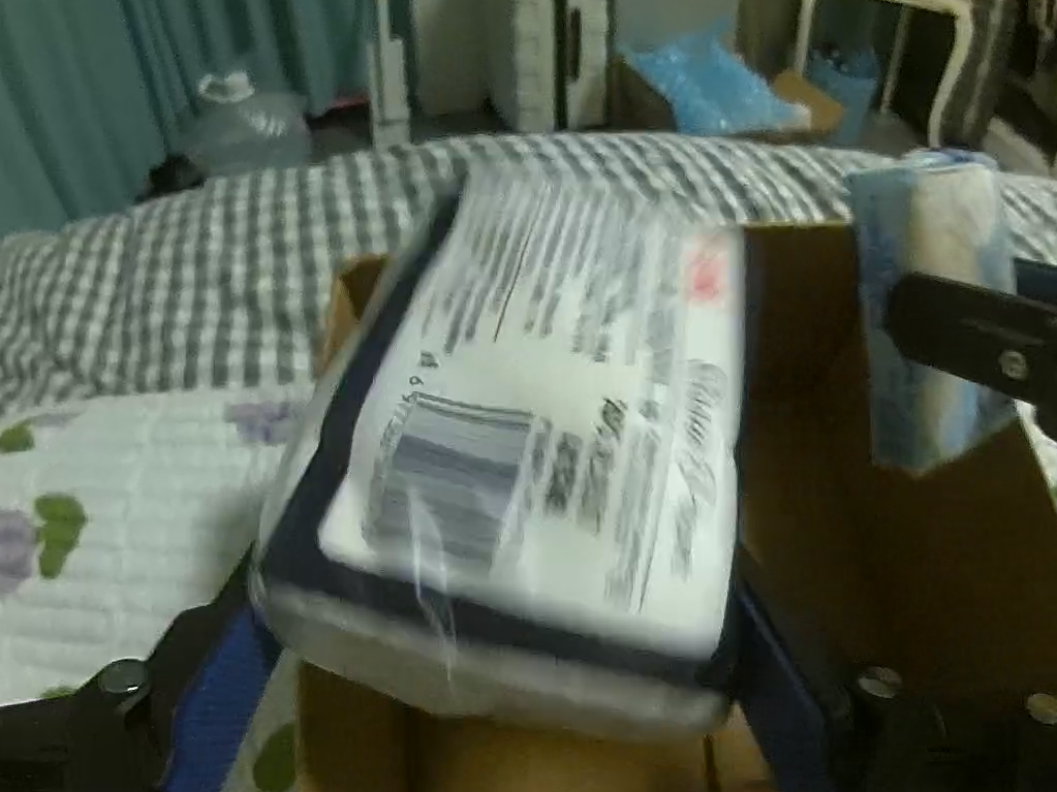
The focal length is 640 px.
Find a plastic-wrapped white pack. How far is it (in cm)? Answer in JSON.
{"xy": [498, 526], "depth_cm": 9.6}
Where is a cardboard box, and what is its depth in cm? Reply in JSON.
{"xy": [946, 576], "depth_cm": 18.6}
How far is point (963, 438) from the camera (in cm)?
12.4
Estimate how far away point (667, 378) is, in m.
0.114
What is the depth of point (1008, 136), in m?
1.765
